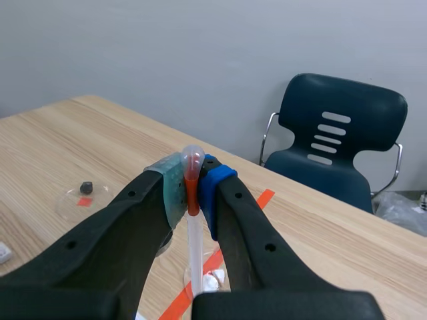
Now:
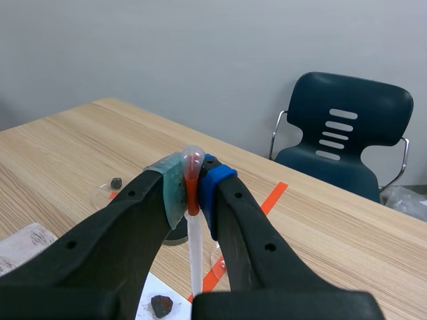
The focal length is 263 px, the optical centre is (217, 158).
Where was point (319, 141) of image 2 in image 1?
[311, 145]
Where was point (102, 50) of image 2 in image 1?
[86, 44]
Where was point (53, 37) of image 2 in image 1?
[33, 28]
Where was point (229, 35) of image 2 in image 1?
[220, 33]
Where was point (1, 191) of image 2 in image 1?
out of view
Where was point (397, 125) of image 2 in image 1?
[391, 130]
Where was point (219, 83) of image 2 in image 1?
[209, 82]
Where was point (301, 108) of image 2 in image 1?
[293, 110]
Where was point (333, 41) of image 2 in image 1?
[327, 41]
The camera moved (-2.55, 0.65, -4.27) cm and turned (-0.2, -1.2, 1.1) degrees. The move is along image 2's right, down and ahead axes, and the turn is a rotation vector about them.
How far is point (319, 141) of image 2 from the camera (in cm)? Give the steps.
Same point in image 1: (311, 145)
Lens distortion: small
Corrected for the turn = (311, 145) rotated by (0.2, 1.2, -1.1) degrees = (317, 142)
Shift in x = 317 − 319 = -2 px, too small to triangulate
Depth ≈ 119.1 cm
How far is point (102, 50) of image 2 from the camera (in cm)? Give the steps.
Same point in image 1: (86, 44)
Lens distortion: small
Corrected for the turn = (86, 44) rotated by (0.2, 1.2, -1.1) degrees = (90, 47)
Shift in x = 90 − 102 = -12 px
Pixels from centre = 90 − 217 = -127 px
Depth = (focal length × move right − pixels from centre × move ahead) ÷ shift = (263 × (-2.55) − (-127) × (-4.27)) ÷ (-12) = (-670.65 − 542.29) ÷ (-12) = -1212.94 ÷ (-12) = 101.1 cm
